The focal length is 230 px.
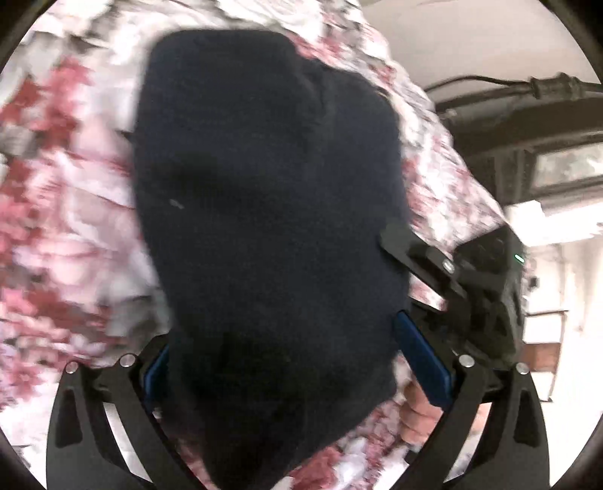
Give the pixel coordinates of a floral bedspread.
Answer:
[67, 211]

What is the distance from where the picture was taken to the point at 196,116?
0.081 meters

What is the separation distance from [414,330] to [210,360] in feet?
0.296

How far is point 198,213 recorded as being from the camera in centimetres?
8.7

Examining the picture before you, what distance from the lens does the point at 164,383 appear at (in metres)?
0.068

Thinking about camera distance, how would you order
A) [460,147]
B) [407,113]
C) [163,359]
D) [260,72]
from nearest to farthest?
1. [163,359]
2. [260,72]
3. [407,113]
4. [460,147]

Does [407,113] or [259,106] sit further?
[407,113]

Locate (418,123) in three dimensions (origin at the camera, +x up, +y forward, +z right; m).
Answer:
(0.159, 0.234, 0.152)

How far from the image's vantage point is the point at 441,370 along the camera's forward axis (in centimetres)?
6.4

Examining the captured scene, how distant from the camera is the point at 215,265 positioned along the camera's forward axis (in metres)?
0.089

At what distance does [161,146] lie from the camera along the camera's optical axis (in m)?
0.076

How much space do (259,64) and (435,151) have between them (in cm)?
31.0

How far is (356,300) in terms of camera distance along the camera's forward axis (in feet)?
0.371

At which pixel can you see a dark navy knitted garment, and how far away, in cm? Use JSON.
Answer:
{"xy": [271, 211], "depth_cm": 9.9}

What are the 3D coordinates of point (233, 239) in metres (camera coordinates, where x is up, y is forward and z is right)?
(0.004, 0.092, -0.026)

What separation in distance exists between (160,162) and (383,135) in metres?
0.130

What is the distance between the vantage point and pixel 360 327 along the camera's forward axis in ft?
0.367

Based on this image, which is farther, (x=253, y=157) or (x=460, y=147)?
(x=460, y=147)

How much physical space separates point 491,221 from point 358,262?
0.824m
